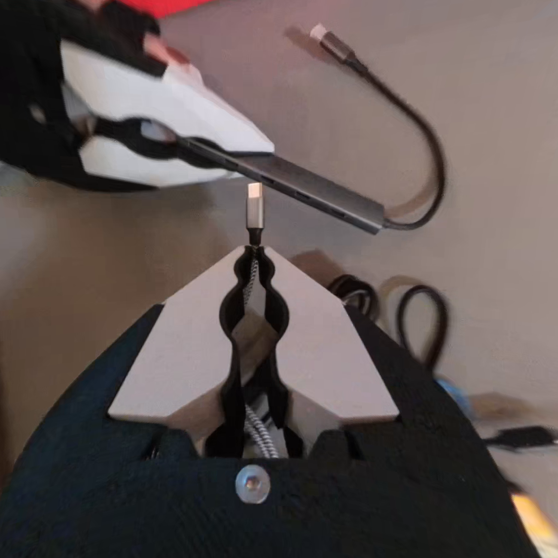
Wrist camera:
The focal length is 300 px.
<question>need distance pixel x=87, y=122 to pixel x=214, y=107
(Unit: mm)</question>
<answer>About 75mm.</answer>
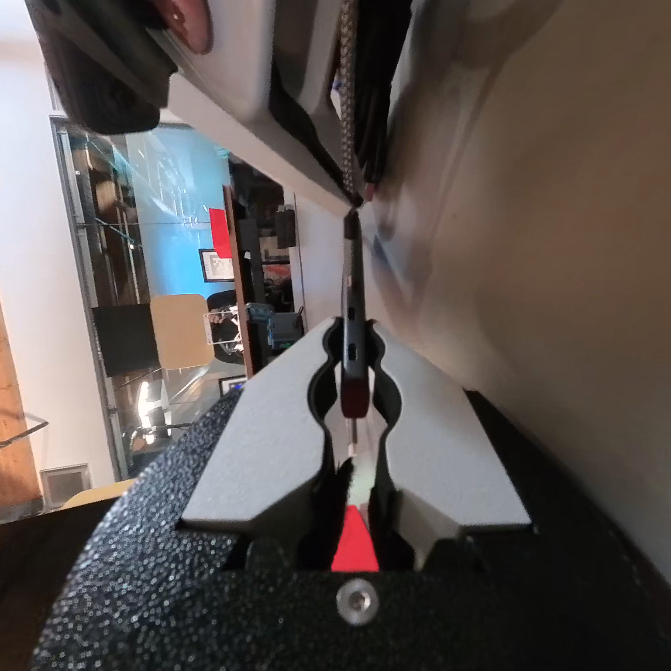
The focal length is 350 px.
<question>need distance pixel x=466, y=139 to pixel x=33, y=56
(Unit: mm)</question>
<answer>About 4892mm.</answer>
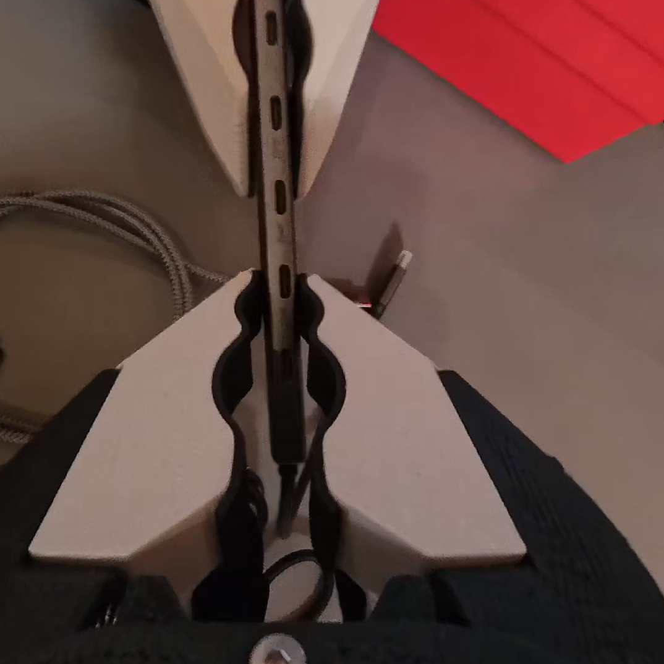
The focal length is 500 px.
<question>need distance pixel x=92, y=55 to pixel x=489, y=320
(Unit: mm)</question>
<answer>About 232mm.</answer>
